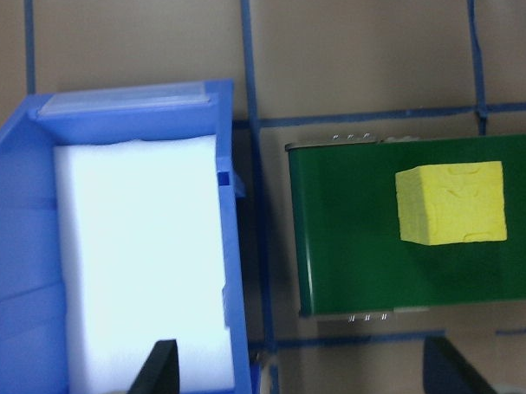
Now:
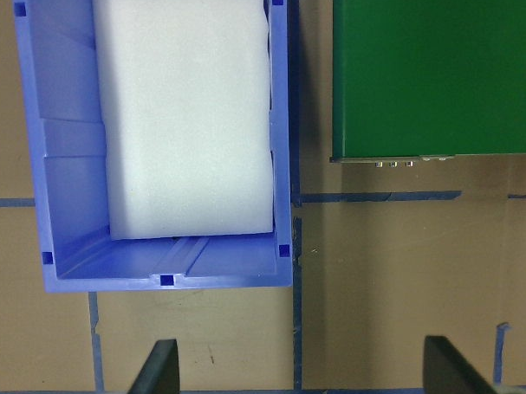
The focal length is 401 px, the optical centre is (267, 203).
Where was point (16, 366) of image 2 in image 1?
out of view
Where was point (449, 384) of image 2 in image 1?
on the gripper
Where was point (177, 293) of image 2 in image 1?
hidden
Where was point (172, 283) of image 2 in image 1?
hidden
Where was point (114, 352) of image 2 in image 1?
out of view
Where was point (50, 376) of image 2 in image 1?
out of view
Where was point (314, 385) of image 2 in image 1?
out of view
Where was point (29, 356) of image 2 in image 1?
out of view
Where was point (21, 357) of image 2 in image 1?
out of view
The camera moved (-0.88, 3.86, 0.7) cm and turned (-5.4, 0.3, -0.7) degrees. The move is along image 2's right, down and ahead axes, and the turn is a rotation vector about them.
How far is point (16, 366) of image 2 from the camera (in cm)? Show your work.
Match in image 1: out of view, so can't triangulate
Depth ≈ 49.6 cm
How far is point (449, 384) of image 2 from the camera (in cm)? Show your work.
Match in image 1: it moves with the camera, so can't triangulate
Depth ≈ 12.0 cm
